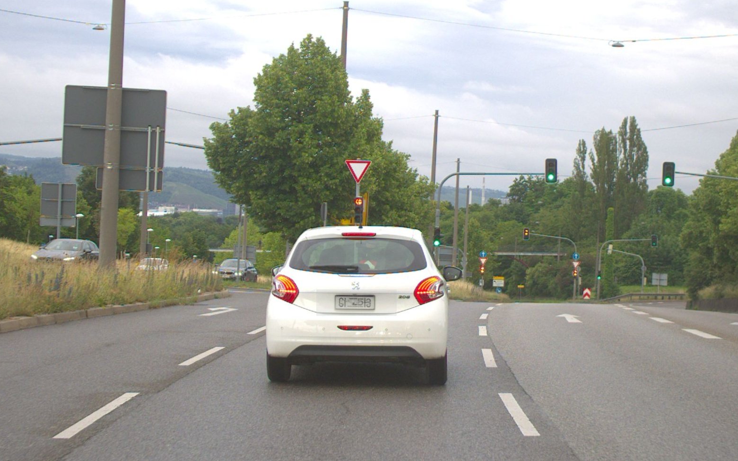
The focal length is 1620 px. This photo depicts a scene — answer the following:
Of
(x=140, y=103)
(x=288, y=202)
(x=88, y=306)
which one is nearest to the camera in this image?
(x=88, y=306)

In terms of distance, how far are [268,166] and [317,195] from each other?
9.11 feet

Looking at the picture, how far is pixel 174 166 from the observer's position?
3696 cm

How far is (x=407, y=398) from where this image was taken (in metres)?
13.6

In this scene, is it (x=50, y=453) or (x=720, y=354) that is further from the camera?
(x=720, y=354)

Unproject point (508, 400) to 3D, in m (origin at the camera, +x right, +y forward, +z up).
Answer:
(1.18, 13.67, -1.42)

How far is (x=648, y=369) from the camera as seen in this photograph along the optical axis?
17.0 meters

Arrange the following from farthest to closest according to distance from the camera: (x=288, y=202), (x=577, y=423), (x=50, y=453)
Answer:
(x=288, y=202) → (x=577, y=423) → (x=50, y=453)

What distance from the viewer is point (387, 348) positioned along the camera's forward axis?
45.4 feet

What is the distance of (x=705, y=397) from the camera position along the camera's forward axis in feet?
46.0

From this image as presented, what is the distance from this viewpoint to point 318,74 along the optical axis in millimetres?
62492

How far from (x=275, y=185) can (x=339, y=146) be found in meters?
3.01

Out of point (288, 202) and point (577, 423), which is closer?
point (577, 423)

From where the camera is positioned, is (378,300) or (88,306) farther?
(88,306)

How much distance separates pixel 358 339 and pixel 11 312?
31.6ft

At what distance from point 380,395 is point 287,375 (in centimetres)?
94

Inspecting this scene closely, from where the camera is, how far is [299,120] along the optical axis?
62.1m

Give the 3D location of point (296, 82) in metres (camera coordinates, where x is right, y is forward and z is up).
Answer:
(-2.81, 62.42, 5.66)

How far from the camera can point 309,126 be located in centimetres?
6191

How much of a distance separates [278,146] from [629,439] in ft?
169

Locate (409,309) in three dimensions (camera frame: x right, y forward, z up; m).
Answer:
(0.35, 13.97, -0.68)

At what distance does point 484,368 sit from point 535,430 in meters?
5.25

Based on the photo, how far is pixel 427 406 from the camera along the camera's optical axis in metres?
13.0
